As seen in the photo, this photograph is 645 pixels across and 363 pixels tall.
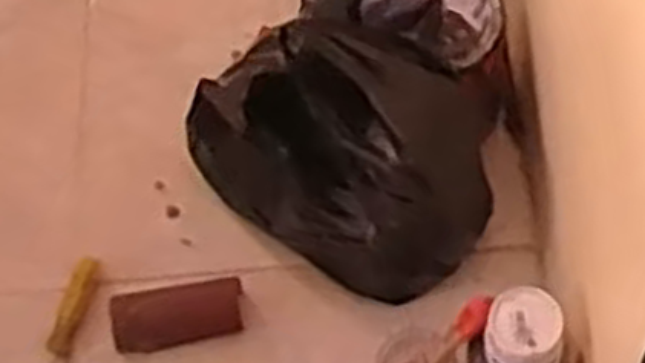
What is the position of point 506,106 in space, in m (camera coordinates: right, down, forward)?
(0.160, -0.065, 1.012)

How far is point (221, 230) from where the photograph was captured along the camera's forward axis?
0.991 metres

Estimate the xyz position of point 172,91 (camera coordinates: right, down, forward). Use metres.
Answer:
(-0.132, -0.080, 1.055)

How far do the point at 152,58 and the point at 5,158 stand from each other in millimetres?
157

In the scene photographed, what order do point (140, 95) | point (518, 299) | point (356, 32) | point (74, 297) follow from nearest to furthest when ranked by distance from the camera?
1. point (518, 299)
2. point (356, 32)
3. point (74, 297)
4. point (140, 95)

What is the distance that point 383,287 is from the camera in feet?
2.913

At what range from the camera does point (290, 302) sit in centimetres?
93.3

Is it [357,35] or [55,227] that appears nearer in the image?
[357,35]

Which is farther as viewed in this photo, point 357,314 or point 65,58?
point 65,58

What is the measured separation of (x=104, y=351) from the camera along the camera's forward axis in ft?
3.051

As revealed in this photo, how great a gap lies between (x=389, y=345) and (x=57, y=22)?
1.532 ft

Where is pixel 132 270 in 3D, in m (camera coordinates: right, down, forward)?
(-0.157, 0.074, 0.989)

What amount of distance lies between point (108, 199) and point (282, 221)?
0.527ft

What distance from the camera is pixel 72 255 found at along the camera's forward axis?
1.004 meters

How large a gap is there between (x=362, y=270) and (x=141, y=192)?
23.6 cm

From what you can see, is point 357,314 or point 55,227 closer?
point 357,314

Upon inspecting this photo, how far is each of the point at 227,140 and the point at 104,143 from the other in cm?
15.0

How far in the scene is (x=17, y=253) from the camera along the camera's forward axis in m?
1.015

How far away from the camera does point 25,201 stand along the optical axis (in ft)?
3.433

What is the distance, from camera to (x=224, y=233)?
0.991 m

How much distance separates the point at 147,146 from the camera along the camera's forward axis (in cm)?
103.8

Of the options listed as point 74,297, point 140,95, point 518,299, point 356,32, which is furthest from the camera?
point 140,95

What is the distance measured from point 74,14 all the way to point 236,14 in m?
0.155
